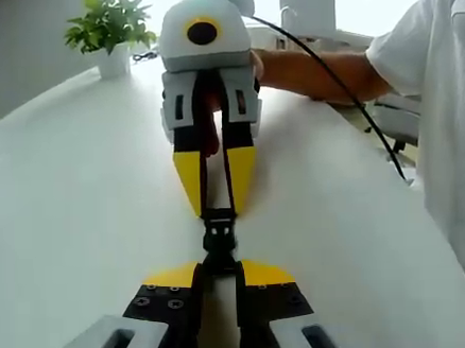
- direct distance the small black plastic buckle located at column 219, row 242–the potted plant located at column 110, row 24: 830 millimeters
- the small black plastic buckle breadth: 21 millimeters
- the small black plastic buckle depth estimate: 138 millimeters
